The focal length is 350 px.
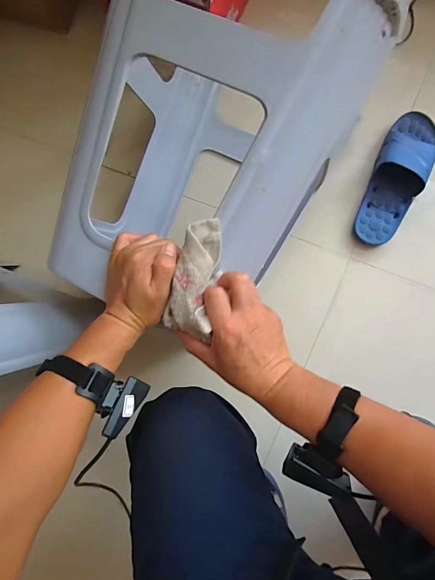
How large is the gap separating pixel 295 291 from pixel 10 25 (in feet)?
3.048

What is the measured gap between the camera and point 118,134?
791 mm

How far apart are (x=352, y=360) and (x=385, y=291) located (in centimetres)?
15.9

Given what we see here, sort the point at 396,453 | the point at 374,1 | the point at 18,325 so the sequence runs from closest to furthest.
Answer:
the point at 396,453
the point at 374,1
the point at 18,325

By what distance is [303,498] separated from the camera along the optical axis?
705 millimetres

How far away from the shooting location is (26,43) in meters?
0.885

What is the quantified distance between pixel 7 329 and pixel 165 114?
1.697 ft

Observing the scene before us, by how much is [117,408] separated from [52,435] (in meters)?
0.077

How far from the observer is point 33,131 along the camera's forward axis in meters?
0.973

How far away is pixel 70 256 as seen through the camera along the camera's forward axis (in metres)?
0.500

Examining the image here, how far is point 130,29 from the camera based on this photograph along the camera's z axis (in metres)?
0.454

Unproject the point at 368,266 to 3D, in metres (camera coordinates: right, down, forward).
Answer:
(0.313, -0.049, 0.713)

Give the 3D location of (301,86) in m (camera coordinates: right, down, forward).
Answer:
(0.099, -0.239, 0.408)

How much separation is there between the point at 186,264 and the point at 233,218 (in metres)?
0.090

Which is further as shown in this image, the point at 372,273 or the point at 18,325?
the point at 372,273

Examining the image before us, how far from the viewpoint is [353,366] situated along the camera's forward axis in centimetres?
73.2

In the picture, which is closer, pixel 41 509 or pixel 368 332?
pixel 41 509

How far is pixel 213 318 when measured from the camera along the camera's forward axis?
0.396m

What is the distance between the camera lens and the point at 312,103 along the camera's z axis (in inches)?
16.59

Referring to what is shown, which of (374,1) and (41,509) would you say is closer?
(41,509)

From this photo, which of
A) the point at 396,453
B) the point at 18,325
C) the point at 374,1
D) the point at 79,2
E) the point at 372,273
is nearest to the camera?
the point at 396,453

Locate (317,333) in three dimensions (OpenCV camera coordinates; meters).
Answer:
(0.214, 0.091, 0.735)

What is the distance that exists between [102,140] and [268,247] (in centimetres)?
26.5
